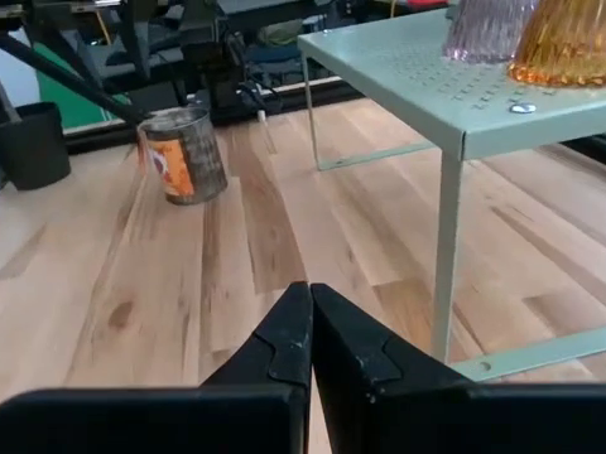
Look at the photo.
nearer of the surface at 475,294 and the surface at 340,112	the surface at 475,294
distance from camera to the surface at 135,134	0.688m
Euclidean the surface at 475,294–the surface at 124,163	0.529m
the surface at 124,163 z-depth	0.615m
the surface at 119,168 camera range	0.598m
